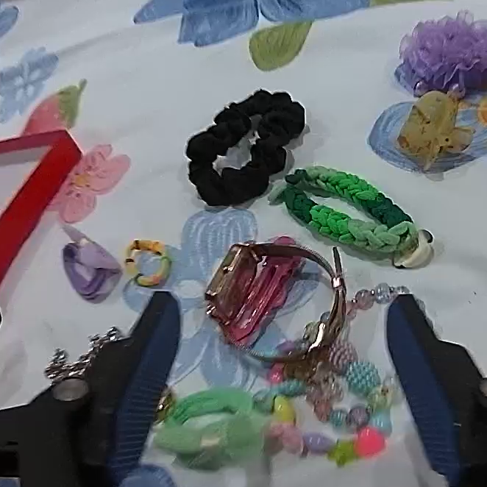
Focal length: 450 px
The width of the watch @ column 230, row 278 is 6.7 centimeters.
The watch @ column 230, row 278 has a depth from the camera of 21.5 centimeters.
